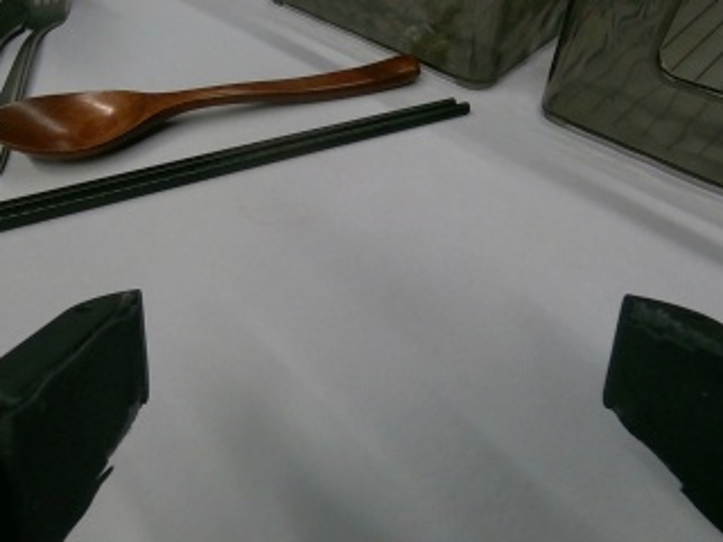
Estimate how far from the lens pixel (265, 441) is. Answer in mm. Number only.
126
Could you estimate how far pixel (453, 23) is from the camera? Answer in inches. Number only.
7.9
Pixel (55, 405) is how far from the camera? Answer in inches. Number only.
2.3
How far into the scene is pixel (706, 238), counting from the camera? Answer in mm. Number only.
159
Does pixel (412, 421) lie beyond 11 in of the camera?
nope
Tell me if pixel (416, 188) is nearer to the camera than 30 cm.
yep
